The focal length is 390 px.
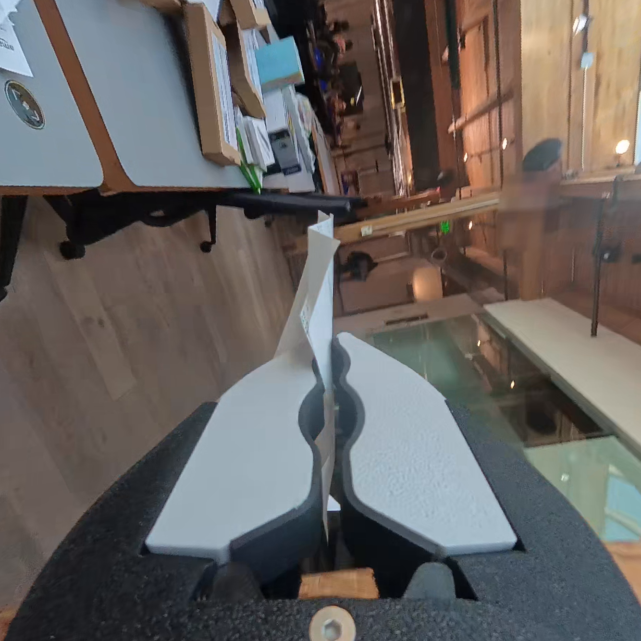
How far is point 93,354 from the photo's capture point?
1.383m

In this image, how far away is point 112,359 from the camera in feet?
4.812

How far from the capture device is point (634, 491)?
6.180 feet

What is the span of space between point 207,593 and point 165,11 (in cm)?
87.5

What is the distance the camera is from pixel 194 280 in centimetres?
228.6

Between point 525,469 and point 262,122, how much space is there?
1.105 meters

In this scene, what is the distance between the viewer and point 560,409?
274.4 centimetres

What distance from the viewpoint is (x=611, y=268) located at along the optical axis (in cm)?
392.3

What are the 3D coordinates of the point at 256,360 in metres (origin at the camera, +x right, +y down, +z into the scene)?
(-0.501, 0.336, 3.079)

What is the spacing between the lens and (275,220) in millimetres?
4573

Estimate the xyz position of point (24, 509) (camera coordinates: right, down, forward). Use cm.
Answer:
(-78.3, 50.5, 100.2)

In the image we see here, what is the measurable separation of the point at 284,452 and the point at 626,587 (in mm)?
61

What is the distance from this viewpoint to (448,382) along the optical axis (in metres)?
3.521

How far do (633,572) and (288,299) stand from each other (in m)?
4.429

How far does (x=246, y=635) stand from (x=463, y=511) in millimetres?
41

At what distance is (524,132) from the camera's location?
14.507 ft

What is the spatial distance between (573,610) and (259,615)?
44mm

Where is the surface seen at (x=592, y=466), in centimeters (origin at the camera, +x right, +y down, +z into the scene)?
(160.9, 86.8, 212.5)
